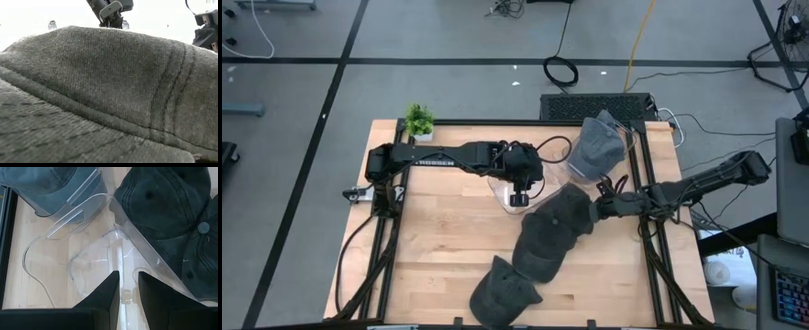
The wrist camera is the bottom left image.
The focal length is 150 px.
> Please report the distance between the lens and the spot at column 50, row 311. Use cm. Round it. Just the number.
4
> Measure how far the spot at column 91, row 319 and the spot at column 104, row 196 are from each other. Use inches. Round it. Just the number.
12
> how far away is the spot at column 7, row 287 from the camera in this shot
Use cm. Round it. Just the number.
34
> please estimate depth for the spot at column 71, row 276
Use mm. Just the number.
313
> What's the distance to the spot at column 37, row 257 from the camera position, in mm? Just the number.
344
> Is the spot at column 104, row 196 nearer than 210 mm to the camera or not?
No
